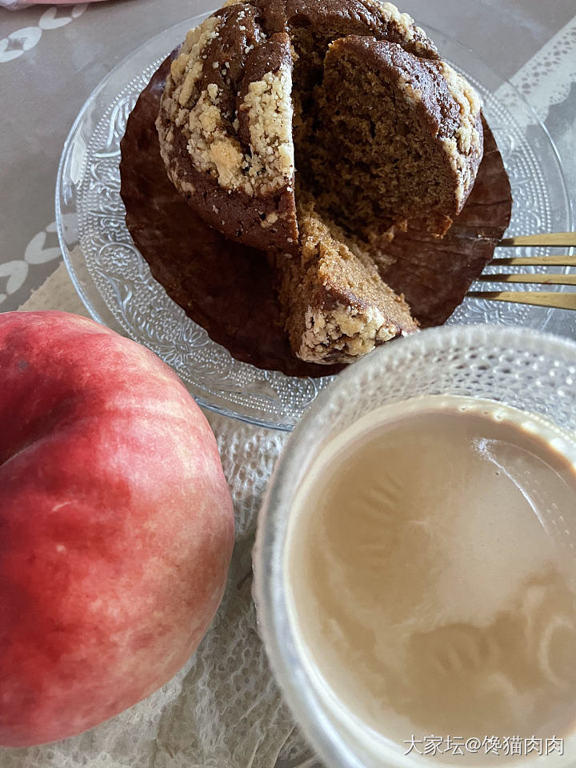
1. So how far away from us is the brown paper liner in this picture? No need to be exact.
It's roughly 0.31 metres from the lens.
2. Can you estimate how wide the brown paper liner actually is? No need to be exact.
That'd be about 0.11 metres.
